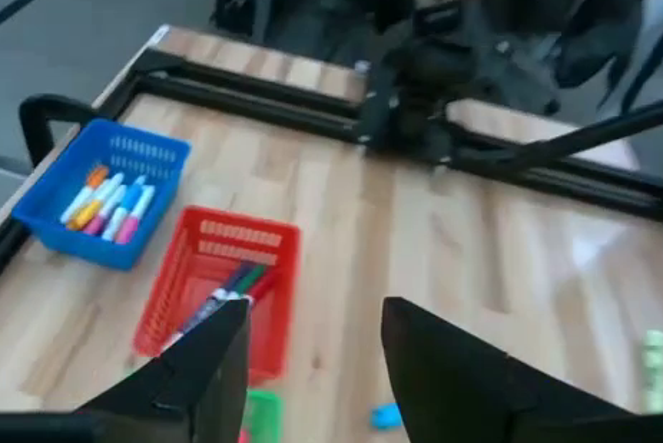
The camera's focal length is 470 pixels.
For a grab at the centre of this view, which way would the grab be too far relative to the red basket at (222, 238), left or right?
Right
Would the blue basket at (133, 151) be cut away before the middle if you cropped the photo bit by bit from its left side?
Yes
